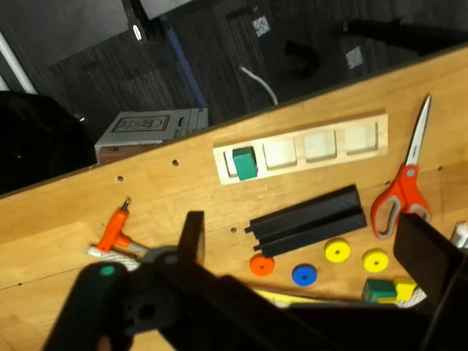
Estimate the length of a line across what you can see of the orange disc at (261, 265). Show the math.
Real size ≈ 3.7 cm
Endpoints: (250, 261), (272, 270)
Apparent size = sqrt((272 - 250)^2 + (270 - 261)^2) = 24 px
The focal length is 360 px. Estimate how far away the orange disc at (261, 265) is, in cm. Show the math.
Depth = focal length * real size / apparent size = 360 * 3.7 / 24 = 55.5 cm
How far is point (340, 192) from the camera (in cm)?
48.5
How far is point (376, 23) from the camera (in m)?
1.07
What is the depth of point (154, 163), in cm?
47.2
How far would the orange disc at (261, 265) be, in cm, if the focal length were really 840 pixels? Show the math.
Depth = focal length * real size / apparent size = 840 * 3.7 / 24 = 129.5 cm
